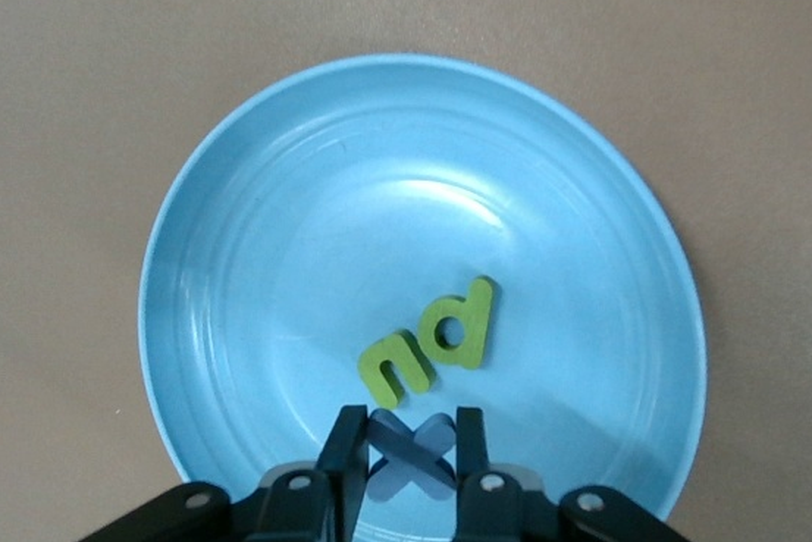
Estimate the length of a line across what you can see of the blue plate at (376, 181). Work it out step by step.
Physical size ≈ 18.8 cm
Opposite edges: (144, 268), (695, 292)
Size in the image = √((695 − 144)² + (292 − 268)²) = 552 px
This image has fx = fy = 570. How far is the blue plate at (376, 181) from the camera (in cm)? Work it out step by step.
Distance from the camera = focal length × physical size / size in the image = 570 × 18.8 / 552 = 19.4 cm
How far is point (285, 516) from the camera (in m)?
0.105
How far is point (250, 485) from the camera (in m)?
0.221
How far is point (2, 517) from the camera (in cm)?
27.8
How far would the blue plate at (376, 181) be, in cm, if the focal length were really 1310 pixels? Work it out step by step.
Distance from the camera = focal length × physical size / size in the image = 1310 × 18.8 / 552 = 44.6 cm
